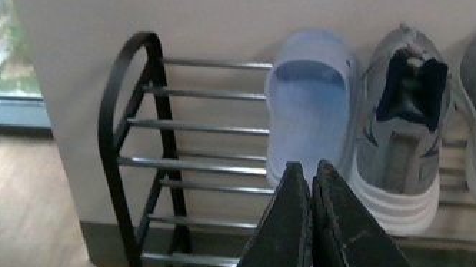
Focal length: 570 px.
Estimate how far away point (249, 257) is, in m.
0.07
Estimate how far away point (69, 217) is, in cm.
116.8
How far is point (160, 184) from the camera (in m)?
0.75
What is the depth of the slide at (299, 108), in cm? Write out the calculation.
Real size ≈ 9.2 cm
Edge pixels: (268, 108), (356, 108)
Size in the image = 356 - 268 = 88 px
Depth = focal length * real size / size in the image = 570 * 9.2 / 88 = 59.6 cm
